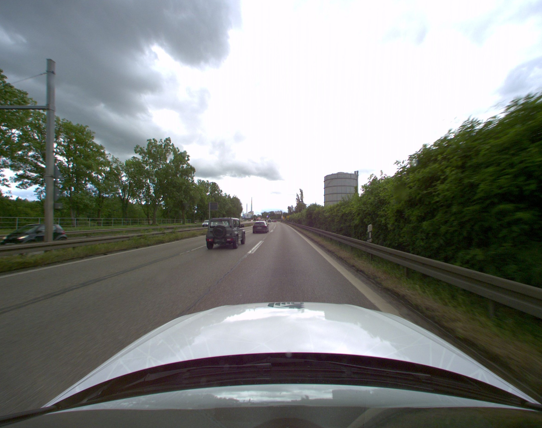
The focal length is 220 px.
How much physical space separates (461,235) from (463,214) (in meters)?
0.63

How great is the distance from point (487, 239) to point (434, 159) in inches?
64.6

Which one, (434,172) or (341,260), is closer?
(434,172)

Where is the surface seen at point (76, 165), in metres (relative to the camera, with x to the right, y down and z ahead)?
(-27.69, -6.79, 33.47)

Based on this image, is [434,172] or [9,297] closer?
[434,172]

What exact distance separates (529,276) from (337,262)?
5180 mm

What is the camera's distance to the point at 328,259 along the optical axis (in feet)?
27.1

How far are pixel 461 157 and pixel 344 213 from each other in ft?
26.2

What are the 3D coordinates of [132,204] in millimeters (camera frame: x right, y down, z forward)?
(-28133, -1886, 47031)

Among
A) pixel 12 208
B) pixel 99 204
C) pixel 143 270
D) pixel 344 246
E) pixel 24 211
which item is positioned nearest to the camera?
pixel 143 270

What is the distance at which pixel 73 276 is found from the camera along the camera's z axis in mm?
6605

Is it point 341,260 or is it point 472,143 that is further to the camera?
point 341,260

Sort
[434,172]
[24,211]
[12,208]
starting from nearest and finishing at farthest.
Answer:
1. [434,172]
2. [12,208]
3. [24,211]

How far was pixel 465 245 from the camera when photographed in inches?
155

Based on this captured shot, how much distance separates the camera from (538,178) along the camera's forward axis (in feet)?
8.32

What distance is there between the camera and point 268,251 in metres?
10.8

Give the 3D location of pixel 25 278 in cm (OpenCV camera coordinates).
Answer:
(-682, 180, 655)

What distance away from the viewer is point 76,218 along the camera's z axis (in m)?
33.3

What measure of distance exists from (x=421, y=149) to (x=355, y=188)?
81.6 ft

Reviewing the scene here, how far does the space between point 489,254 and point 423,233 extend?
1523 millimetres

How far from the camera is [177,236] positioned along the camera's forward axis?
60.7 feet

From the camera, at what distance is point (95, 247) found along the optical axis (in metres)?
10.9

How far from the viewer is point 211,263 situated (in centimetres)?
819
